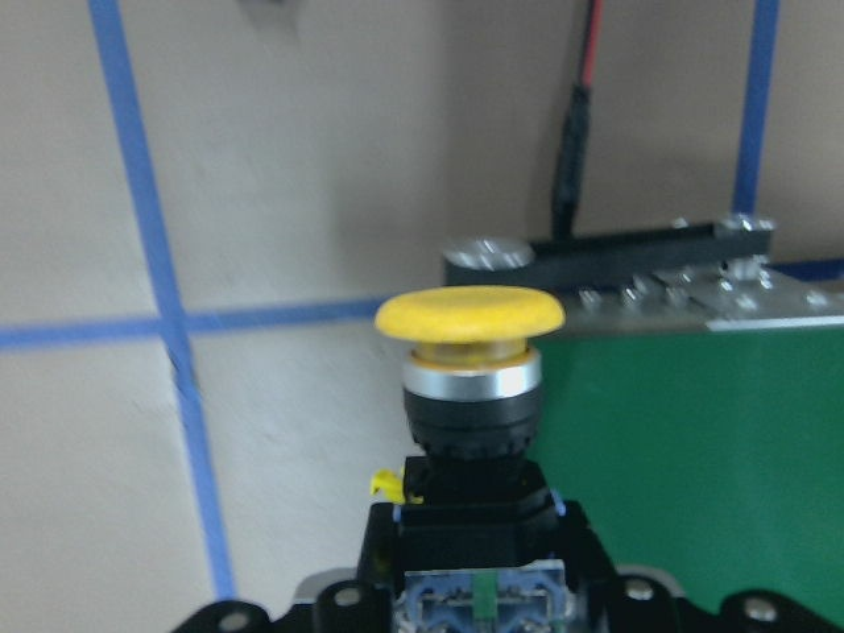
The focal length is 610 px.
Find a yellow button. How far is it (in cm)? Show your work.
Location: (458, 313)
Opposite edges: (377, 315), (563, 315)
Size in pixels = 563 − 377 = 186 px
True size ≈ 4.3 cm
Distance = focal length × true size / size in pixels = 610 × 4.3 / 186 = 14.1 cm
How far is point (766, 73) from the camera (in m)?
0.241
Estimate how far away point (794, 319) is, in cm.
20.0
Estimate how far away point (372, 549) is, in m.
0.127
